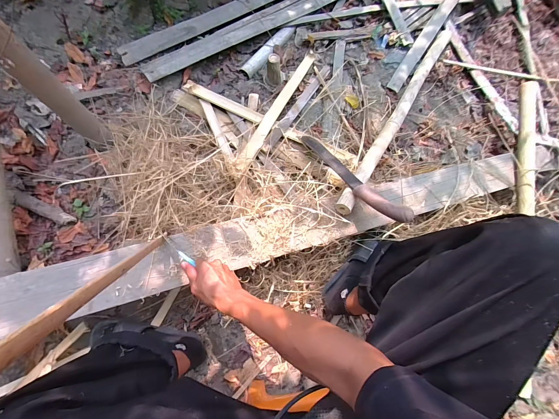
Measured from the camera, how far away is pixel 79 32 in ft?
2.892

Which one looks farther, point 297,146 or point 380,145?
point 297,146

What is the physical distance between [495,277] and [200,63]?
98.6cm

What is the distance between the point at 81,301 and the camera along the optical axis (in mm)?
251

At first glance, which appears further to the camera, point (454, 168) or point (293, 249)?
point (454, 168)

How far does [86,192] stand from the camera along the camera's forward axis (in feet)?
2.510

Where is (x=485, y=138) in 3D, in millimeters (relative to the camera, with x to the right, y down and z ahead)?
(688, -237, 890)

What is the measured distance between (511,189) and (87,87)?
1.316 m

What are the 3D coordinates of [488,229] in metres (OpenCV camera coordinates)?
(0.249, 0.023, 0.318)

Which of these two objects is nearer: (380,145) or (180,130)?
(380,145)

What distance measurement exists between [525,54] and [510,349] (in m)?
1.368

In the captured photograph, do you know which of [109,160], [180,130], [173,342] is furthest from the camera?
[180,130]

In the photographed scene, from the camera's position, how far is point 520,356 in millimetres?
298

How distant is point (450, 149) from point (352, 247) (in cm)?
48.5

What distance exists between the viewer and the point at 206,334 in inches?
26.63

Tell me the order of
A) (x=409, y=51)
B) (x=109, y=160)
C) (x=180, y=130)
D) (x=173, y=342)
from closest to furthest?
(x=173, y=342) → (x=109, y=160) → (x=180, y=130) → (x=409, y=51)

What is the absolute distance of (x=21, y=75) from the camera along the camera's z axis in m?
0.528

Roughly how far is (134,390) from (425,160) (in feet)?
2.933

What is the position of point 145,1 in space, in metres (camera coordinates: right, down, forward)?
(-0.478, -0.741, 0.950)

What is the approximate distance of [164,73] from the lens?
2.754 feet

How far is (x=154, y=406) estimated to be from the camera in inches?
11.99

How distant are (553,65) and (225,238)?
4.951 ft

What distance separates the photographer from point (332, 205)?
63.3 cm
